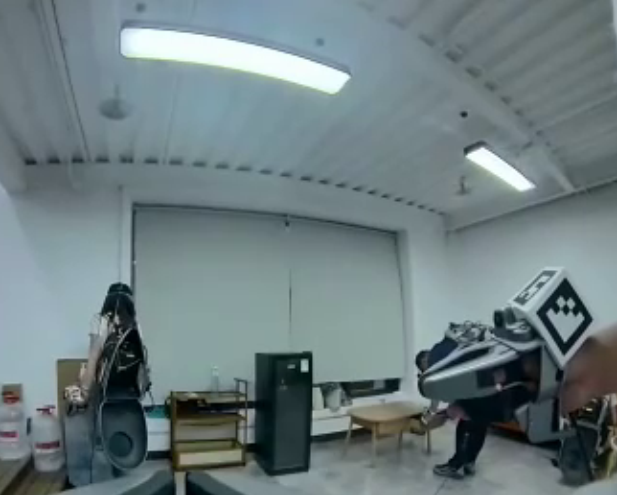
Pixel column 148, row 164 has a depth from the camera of 9.1 ft.
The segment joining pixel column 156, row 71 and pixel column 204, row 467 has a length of 10.4 ft.
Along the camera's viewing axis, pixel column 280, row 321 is 10.7 ft out.
